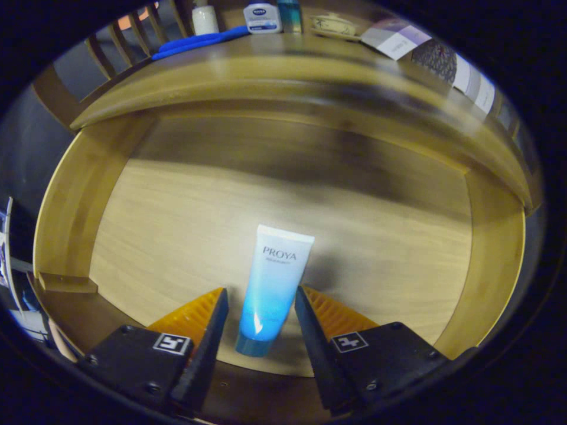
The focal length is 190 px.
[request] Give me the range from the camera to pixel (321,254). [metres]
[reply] 0.162
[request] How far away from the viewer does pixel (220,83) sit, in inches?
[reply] 2.8
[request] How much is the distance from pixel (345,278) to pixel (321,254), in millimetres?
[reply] 35
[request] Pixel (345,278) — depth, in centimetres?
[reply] 15.3
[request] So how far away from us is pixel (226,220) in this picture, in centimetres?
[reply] 17.3
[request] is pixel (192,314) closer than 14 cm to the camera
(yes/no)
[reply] yes
